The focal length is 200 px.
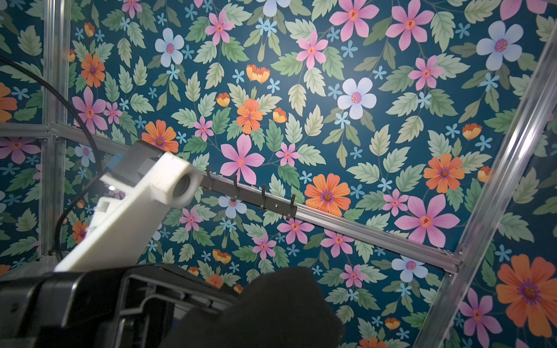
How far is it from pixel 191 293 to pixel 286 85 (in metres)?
0.454

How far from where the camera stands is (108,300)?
3.93 inches

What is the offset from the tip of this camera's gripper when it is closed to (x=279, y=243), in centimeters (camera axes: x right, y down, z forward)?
(-3.3, 15.3, 46.8)

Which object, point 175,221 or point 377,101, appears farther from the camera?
point 175,221

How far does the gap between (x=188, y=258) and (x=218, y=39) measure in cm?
60.2

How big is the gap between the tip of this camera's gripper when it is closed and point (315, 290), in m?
0.024

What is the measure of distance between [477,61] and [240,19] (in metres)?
0.543

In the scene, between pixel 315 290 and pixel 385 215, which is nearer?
pixel 315 290

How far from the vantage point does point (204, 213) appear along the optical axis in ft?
1.926

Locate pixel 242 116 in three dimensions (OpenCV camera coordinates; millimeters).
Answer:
(-127, -127, 514)

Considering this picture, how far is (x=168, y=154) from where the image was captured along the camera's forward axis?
143 mm

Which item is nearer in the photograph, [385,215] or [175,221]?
[385,215]

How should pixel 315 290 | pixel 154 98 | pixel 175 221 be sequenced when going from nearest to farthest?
pixel 315 290, pixel 154 98, pixel 175 221

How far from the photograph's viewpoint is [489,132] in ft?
1.437

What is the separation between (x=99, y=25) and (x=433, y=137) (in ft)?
2.995

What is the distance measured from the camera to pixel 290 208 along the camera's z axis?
19.50 inches

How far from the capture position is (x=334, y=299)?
0.558m

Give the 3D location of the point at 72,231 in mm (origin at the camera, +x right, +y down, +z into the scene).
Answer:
(-753, 204, 670)

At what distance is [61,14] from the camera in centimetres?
53.9

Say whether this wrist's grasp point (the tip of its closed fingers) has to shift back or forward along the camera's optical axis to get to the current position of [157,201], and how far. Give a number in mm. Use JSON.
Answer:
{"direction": "forward", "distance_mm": 50}

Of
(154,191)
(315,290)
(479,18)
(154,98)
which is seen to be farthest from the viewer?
(154,98)

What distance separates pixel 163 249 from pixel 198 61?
21.49 inches

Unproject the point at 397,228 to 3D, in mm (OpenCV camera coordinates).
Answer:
(272, 145, 500)

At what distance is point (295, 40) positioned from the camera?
463 millimetres

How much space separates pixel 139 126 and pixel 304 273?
0.681 meters

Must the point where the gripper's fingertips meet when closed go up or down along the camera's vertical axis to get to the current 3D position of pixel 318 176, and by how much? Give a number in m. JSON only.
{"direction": "up", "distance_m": 0.030}

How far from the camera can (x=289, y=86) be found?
482 millimetres
